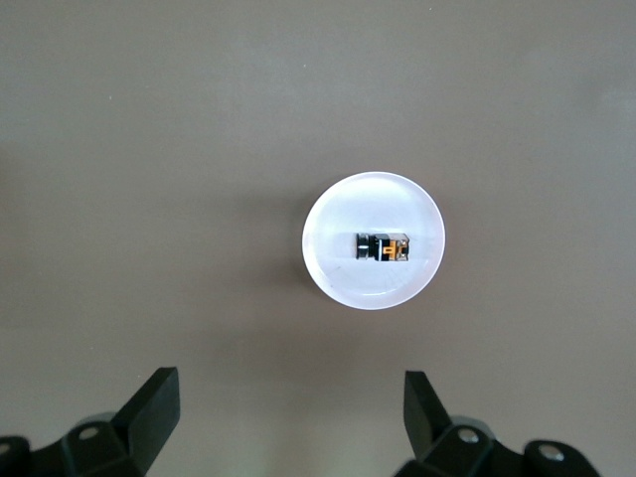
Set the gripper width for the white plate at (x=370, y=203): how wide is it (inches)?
7.3 inches
